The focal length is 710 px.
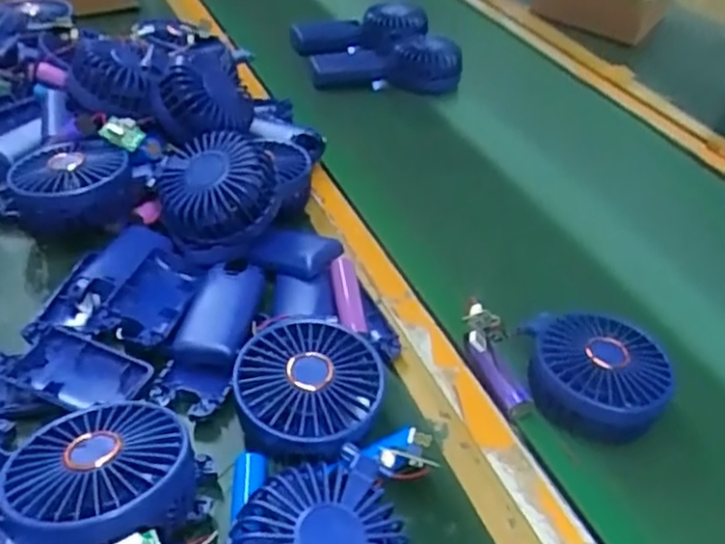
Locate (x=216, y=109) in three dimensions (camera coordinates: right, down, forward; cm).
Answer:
(-12.7, -14.1, 61.6)

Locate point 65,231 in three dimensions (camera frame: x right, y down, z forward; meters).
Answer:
(-0.237, -0.033, 0.564)

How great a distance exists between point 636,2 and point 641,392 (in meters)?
0.843

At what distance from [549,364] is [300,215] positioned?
258 mm

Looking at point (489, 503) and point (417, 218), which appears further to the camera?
point (417, 218)

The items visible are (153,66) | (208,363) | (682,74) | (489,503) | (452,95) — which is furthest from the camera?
(682,74)

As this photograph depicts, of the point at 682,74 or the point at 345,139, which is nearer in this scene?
the point at 345,139

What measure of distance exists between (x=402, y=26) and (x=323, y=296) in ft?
1.874

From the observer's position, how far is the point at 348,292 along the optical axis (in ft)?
1.716

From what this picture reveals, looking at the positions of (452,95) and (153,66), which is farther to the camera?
(452,95)

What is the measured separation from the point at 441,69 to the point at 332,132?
16.3 cm

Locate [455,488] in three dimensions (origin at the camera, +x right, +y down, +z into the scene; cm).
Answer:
(5.3, 12.4, 40.2)

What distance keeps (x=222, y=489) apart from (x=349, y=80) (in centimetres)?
58.5

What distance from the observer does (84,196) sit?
0.528 meters

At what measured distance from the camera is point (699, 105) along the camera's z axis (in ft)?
3.247

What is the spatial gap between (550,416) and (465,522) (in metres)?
0.105

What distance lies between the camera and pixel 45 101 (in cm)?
67.1

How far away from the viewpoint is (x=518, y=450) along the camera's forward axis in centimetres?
43.8

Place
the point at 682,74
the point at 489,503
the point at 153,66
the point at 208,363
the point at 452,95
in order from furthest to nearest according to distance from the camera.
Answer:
1. the point at 682,74
2. the point at 452,95
3. the point at 153,66
4. the point at 208,363
5. the point at 489,503

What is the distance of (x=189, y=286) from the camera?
0.518m

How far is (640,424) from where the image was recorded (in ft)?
1.450

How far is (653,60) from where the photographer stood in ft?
3.530

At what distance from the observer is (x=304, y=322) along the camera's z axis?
445 mm
